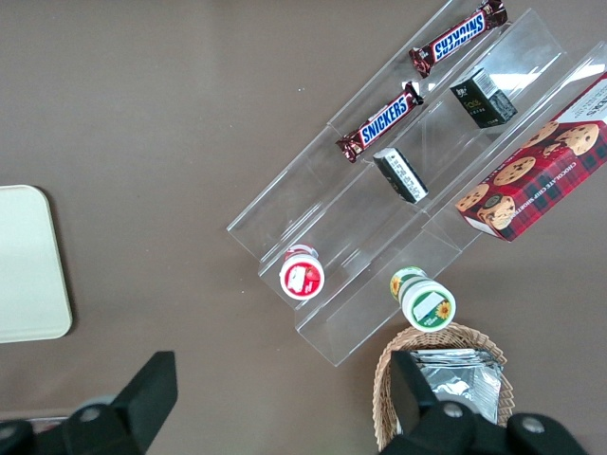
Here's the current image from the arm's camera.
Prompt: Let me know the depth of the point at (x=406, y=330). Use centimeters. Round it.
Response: 61

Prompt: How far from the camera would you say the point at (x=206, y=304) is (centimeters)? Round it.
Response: 62

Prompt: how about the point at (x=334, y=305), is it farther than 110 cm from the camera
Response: No

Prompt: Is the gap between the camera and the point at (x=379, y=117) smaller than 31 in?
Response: Yes

